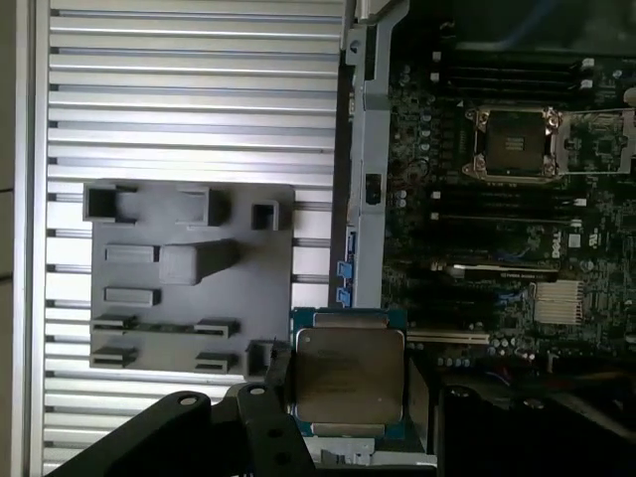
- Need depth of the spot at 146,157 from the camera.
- ~42.7 cm.
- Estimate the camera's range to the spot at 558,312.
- ~39.7 cm.
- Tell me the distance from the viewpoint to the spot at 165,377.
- ~43.9 cm.
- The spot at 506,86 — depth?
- ~39.4 cm.
